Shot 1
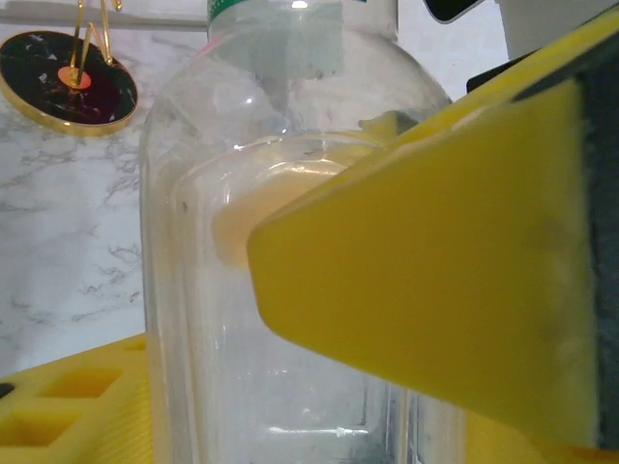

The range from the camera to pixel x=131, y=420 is 6.1 cm.
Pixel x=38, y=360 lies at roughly 34.3 cm from the camera.
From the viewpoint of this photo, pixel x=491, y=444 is 6.0 cm away.
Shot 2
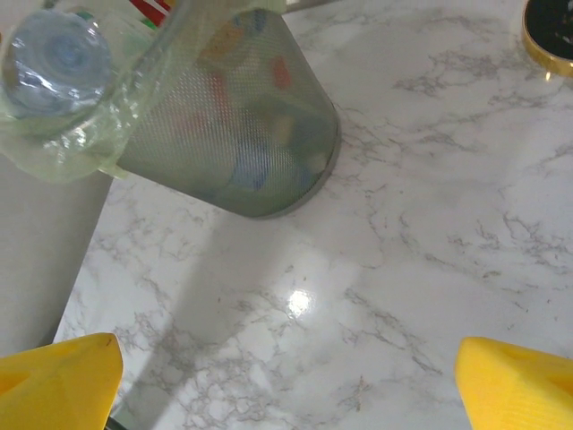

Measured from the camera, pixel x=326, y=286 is 41.8 cm away.
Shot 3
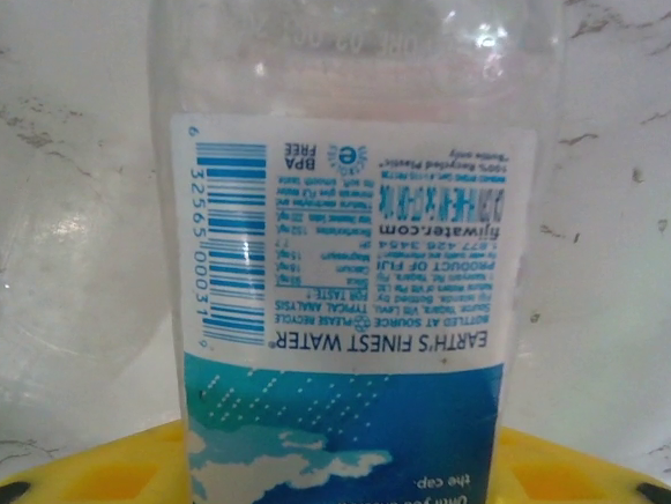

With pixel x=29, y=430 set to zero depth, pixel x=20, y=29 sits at -2.3 cm.
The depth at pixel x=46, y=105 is 9.8 cm.
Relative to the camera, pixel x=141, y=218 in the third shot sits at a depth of 10.5 cm.
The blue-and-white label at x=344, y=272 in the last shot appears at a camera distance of 5.2 cm.
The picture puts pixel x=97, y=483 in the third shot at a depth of 6.7 cm.
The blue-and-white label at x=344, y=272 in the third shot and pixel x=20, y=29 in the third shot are 9.3 cm apart.
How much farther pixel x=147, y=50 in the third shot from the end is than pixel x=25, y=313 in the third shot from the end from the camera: 25.0 cm.
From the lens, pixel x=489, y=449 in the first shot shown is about 6.1 cm away.
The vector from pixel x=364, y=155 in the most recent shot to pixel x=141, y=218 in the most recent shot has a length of 7.3 cm.
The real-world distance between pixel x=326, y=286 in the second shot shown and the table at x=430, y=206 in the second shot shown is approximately 14.8 cm.
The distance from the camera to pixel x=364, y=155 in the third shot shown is 5.0 cm.
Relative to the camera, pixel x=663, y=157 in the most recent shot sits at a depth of 10.5 cm.
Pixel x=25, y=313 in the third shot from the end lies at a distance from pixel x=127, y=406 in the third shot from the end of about 38.2 cm.
